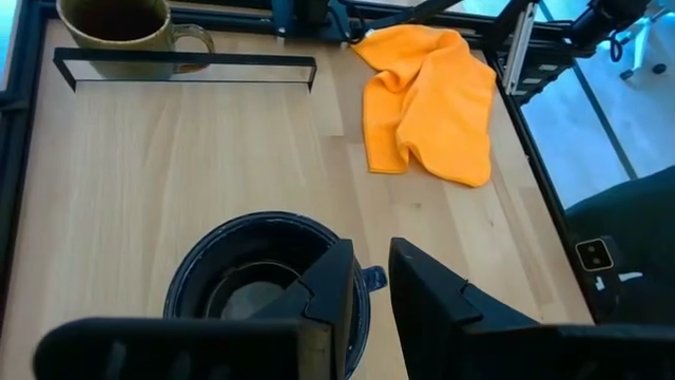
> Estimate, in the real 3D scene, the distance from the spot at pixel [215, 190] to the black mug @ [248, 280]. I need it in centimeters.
About 7.8 cm
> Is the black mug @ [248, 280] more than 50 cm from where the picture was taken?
Nope
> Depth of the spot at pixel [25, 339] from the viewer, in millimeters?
About 323 mm
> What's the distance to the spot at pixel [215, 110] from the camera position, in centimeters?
About 30.8 cm
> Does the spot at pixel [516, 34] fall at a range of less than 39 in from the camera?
Yep
